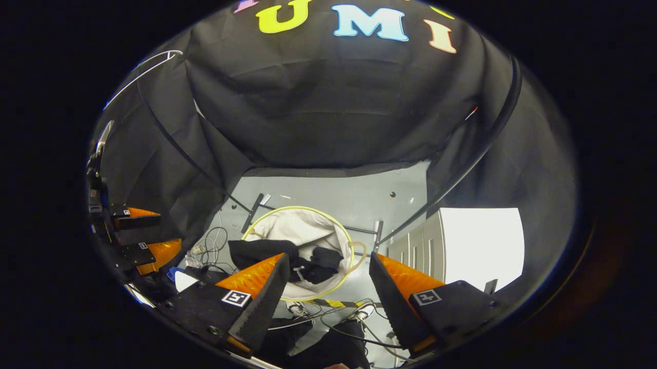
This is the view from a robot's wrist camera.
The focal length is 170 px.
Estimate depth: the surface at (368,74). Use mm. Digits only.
595
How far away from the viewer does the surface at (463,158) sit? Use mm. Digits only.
768
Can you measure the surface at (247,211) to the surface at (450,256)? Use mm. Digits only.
1120
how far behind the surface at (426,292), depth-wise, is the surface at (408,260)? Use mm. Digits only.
444
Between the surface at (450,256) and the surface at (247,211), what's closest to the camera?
surface at (450,256)
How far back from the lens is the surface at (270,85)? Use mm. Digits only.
624
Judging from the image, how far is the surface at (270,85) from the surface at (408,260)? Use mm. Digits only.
1069
